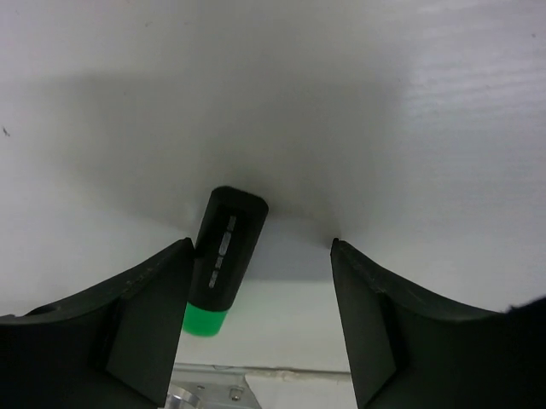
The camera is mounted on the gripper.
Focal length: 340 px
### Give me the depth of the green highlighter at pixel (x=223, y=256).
Approx. 14.6 centimetres

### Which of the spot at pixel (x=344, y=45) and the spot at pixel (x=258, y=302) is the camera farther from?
The spot at pixel (x=258, y=302)

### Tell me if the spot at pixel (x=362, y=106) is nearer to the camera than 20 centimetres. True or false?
True

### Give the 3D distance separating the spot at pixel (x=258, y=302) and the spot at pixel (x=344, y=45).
Approx. 14.3 centimetres

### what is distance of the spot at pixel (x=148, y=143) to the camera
Approx. 12.8 centimetres

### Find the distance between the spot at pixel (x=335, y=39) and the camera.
Approx. 9.5 centimetres

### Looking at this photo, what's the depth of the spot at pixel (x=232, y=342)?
Approx. 22.8 centimetres

